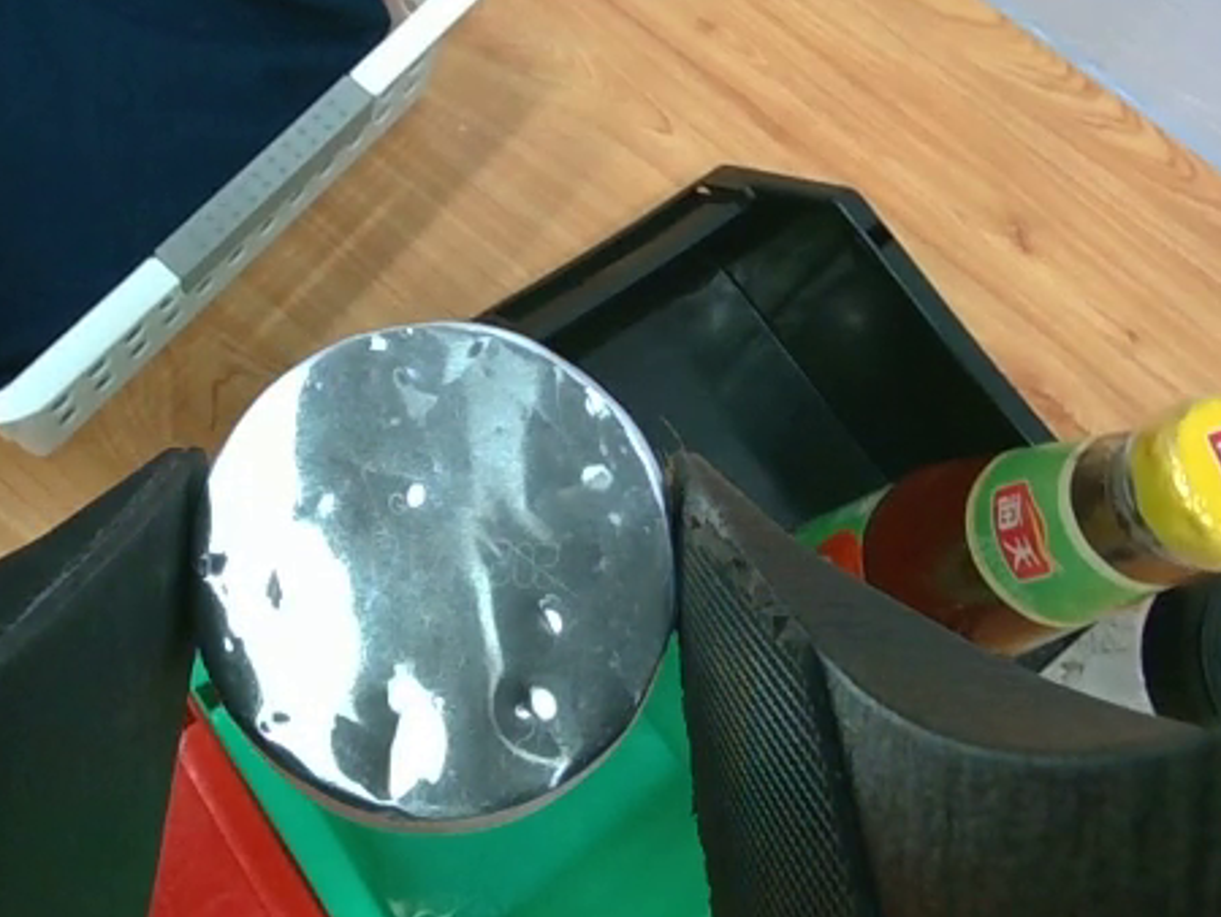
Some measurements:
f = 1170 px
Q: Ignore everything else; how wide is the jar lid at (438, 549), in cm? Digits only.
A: 5.3
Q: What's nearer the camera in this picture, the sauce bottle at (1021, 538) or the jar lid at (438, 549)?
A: jar lid
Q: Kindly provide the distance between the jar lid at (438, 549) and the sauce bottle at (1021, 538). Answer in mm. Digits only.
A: 177
